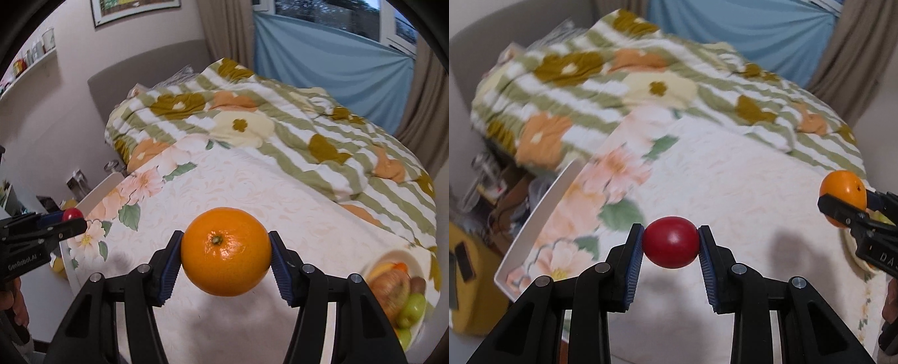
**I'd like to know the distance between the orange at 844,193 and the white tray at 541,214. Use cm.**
approx. 32.7 centimeters

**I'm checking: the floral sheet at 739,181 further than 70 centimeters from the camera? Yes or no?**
no

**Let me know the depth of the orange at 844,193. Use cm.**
approx. 13.8 centimeters

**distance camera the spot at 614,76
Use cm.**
approx. 71.6 centimeters

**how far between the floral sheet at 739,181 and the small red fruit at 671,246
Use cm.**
approx. 23.3 centimeters

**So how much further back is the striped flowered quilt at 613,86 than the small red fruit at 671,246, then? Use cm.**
approx. 58.0 centimeters

